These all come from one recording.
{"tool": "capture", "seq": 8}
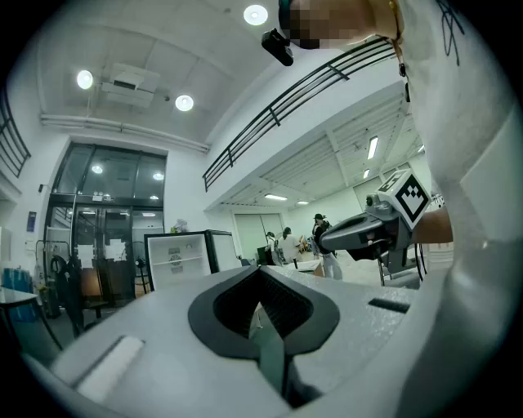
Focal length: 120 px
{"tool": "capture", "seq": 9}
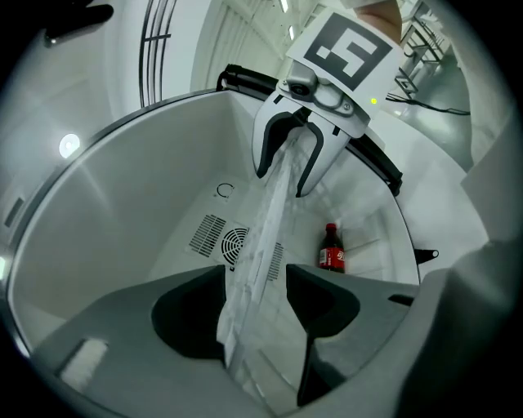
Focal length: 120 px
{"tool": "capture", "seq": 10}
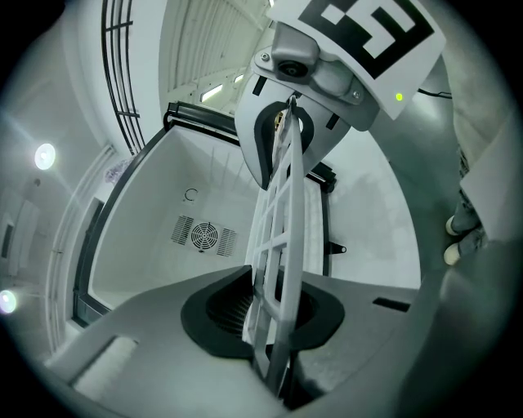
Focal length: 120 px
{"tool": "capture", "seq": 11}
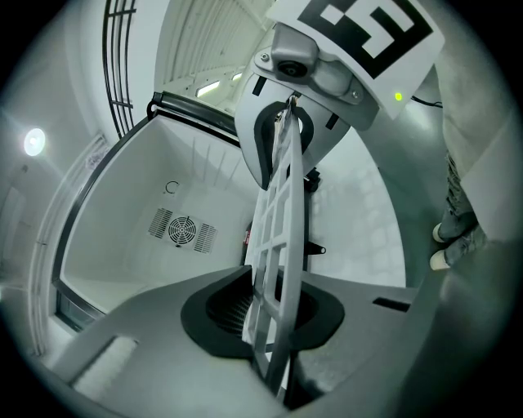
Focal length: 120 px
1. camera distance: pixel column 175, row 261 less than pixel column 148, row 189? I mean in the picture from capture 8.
Yes
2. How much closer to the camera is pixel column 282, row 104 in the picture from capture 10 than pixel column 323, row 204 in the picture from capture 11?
21 centimetres
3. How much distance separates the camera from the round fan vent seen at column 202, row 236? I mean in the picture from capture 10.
Approximately 35 centimetres
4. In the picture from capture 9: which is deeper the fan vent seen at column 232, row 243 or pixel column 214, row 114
The fan vent seen at column 232, row 243
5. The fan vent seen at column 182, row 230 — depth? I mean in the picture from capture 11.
Approximately 33 centimetres
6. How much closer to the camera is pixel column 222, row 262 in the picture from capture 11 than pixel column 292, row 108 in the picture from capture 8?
173 centimetres
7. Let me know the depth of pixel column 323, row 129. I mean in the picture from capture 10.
Approximately 9 centimetres
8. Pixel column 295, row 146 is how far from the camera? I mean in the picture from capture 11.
Approximately 10 centimetres
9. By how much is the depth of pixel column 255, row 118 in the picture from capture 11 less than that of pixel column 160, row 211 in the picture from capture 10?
20 centimetres
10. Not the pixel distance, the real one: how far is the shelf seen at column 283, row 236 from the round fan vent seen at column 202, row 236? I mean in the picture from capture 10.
Approximately 34 centimetres
